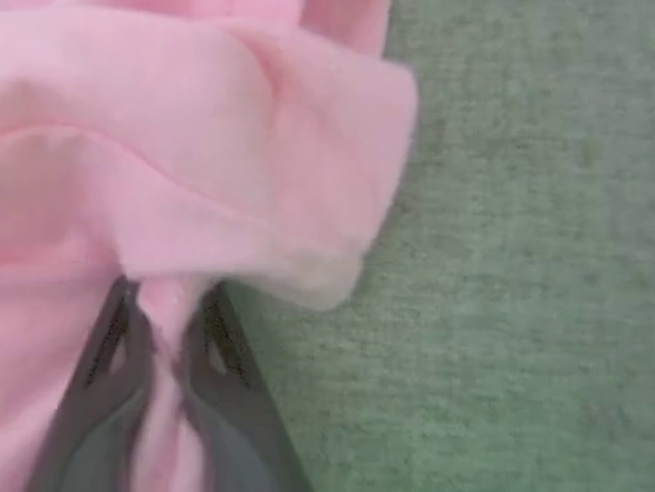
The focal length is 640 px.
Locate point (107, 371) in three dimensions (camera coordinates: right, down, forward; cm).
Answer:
(-2.9, 1.7, 8.1)

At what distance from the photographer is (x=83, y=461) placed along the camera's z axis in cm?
6.5

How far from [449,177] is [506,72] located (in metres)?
0.021

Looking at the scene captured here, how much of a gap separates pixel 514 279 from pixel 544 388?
1.6cm

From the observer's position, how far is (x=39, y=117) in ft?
0.276

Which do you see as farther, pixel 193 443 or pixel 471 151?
pixel 471 151

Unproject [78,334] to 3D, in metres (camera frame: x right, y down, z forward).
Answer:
(-0.036, 0.013, 0.090)

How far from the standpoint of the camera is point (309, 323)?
0.098 m

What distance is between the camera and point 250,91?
9.0cm

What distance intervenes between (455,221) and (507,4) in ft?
0.129

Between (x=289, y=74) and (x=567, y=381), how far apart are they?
0.058 meters

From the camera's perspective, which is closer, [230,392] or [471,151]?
[230,392]

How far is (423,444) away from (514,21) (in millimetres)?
69

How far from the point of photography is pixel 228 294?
9.7 cm

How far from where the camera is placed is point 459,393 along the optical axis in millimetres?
99

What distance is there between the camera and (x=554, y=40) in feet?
0.372

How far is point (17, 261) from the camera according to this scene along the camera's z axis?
90 mm

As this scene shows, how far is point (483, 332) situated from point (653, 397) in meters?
0.024

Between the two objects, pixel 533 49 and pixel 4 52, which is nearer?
pixel 4 52

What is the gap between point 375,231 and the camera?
0.099 m

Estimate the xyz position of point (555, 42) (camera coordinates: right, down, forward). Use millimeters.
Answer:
(36, -33, 113)
